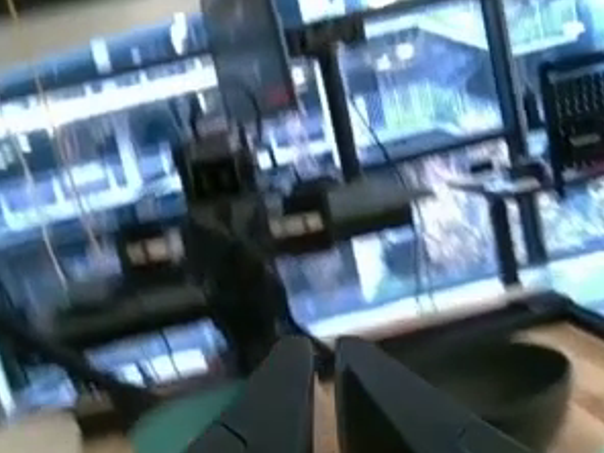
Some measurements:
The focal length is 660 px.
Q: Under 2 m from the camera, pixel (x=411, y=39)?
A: No.
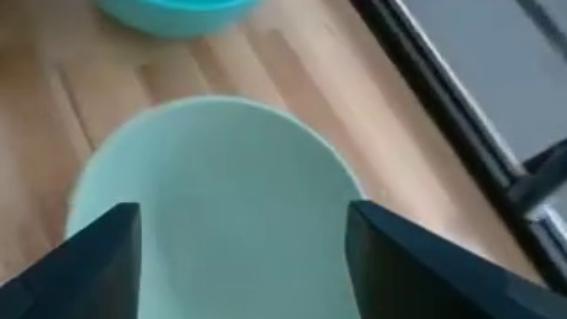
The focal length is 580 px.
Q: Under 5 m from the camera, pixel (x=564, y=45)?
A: Yes.
